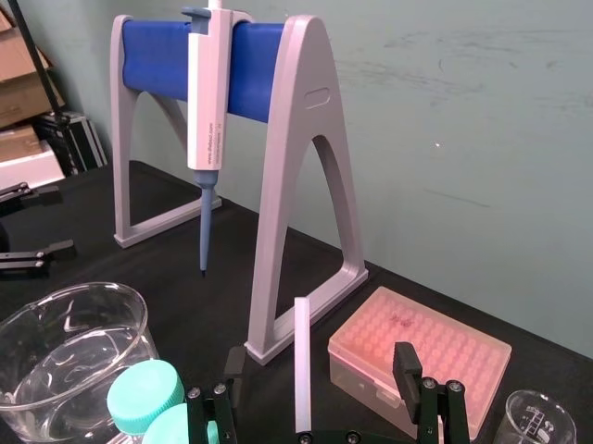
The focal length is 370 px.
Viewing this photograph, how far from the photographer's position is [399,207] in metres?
0.717

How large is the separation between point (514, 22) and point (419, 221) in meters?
0.349

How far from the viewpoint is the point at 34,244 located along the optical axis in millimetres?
515

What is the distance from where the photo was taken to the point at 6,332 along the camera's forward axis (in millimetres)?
226

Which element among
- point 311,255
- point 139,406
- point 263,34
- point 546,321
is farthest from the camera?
point 546,321

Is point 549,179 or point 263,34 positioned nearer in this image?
point 263,34

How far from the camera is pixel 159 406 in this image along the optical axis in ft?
0.559

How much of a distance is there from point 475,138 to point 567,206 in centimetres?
16.4

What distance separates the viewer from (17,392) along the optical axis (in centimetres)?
21.8

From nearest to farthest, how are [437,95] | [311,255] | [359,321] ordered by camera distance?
1. [359,321]
2. [311,255]
3. [437,95]

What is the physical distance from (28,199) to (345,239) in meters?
0.318

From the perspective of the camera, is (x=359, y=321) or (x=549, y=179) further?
(x=549, y=179)

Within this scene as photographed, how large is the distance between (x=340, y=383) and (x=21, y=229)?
535 millimetres

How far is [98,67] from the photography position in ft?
4.198

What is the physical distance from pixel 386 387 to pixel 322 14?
0.620 m

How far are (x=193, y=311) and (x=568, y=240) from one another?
548mm

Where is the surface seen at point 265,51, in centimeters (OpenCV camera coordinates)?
(-2.5, -12.9, 26.4)

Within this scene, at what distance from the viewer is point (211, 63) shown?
0.888 feet

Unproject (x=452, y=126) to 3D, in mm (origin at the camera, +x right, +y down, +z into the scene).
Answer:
(244, -163, 582)

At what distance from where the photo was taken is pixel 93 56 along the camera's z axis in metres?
1.269

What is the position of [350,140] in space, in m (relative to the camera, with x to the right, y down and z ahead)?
(0.099, -0.173, 0.720)

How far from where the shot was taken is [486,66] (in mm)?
514
